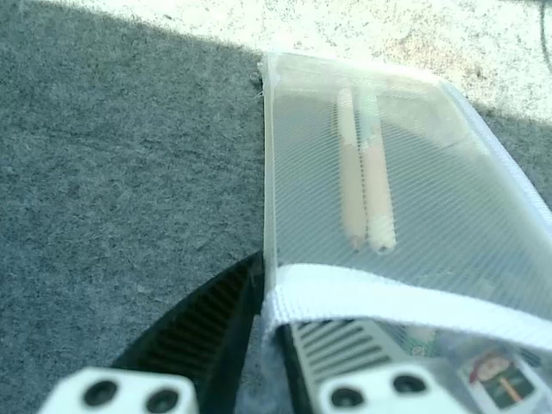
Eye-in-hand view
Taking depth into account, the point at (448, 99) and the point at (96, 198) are 9.9 inches apart.
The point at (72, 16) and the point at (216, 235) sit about 7.1 inches from each other.
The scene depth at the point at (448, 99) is 10.4 inches.
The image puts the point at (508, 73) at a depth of 10.7 inches.
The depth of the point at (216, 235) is 10.9 inches.
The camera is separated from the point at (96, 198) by 10.8 inches.
